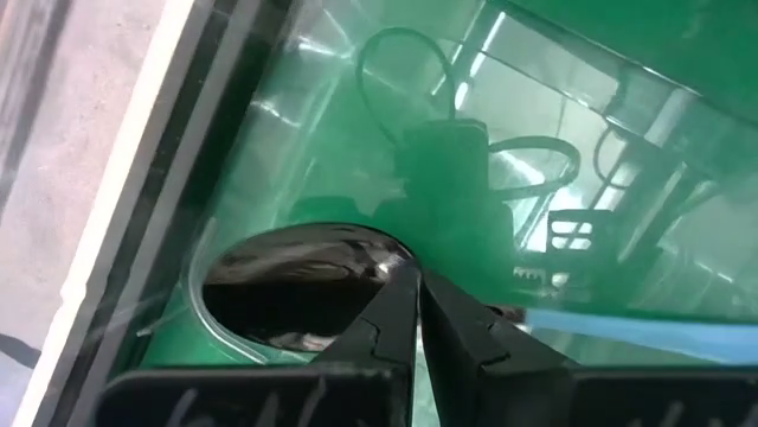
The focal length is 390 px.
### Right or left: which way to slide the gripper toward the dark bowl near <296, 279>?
left

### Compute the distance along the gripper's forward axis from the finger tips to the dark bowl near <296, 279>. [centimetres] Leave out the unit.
0.6

